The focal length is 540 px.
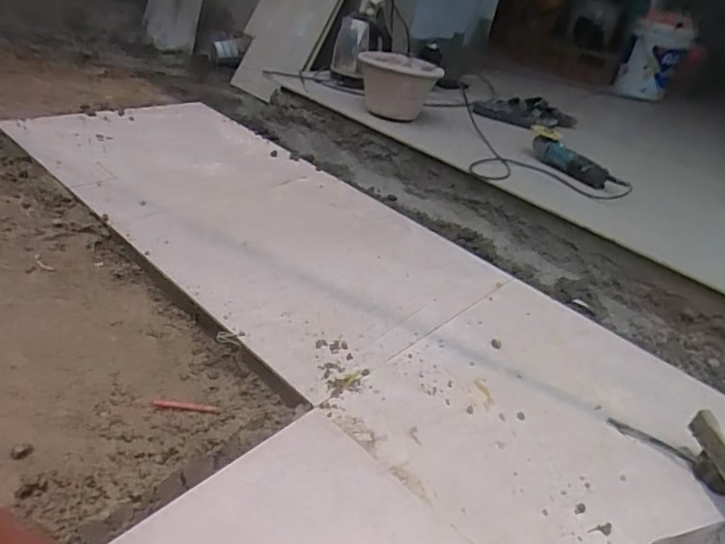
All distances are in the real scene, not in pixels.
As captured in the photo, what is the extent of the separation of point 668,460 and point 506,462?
253 millimetres

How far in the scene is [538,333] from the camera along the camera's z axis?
1.00 metres

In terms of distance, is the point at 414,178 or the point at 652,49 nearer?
the point at 414,178

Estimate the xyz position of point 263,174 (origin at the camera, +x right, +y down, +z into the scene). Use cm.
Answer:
(-25.0, -24.5, 135.3)

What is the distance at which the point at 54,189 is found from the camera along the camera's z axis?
110.6cm

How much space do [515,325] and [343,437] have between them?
0.44m

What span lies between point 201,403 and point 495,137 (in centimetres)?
124.9

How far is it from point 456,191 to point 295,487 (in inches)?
38.74

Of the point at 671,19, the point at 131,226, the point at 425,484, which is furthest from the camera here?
the point at 671,19

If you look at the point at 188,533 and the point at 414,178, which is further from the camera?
the point at 414,178

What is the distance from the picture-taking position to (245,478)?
64.8 centimetres

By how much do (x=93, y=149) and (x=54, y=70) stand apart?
2.079 feet

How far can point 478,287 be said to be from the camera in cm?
110.7

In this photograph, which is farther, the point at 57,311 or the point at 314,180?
the point at 314,180

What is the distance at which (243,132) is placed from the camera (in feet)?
5.19

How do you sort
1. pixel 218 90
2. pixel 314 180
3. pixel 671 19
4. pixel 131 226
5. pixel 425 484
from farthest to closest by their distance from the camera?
1. pixel 671 19
2. pixel 218 90
3. pixel 314 180
4. pixel 131 226
5. pixel 425 484

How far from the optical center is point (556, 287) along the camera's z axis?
1.25 metres

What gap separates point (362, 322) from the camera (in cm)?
93.9

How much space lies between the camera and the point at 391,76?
1599 mm

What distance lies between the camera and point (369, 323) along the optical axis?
37.04 inches

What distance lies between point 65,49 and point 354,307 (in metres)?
1.59

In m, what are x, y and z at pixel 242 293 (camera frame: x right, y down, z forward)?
(-0.210, 0.038, 0.945)

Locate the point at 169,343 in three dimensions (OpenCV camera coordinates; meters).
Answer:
(-0.319, 0.118, 0.890)
